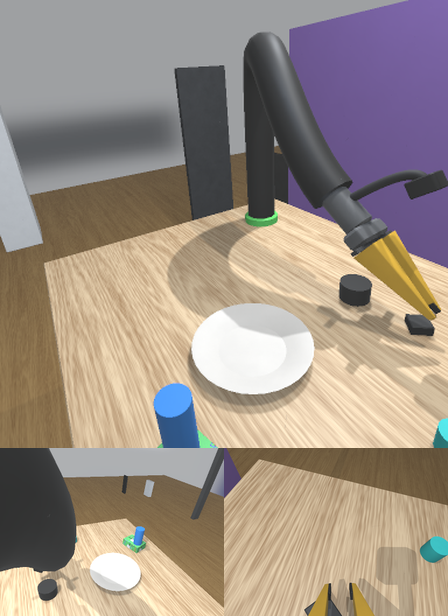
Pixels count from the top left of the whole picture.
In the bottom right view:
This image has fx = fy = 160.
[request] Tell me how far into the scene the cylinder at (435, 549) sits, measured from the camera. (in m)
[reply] About 0.218 meters.
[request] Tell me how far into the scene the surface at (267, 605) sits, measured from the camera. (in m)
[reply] About 0.185 meters.
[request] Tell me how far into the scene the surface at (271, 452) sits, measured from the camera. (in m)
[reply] About 1.701 meters.
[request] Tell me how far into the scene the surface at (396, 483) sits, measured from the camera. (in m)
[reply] About 1.642 meters.
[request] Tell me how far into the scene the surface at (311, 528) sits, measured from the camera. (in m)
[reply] About 0.248 meters.
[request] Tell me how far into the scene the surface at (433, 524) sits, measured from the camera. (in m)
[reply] About 0.280 meters.
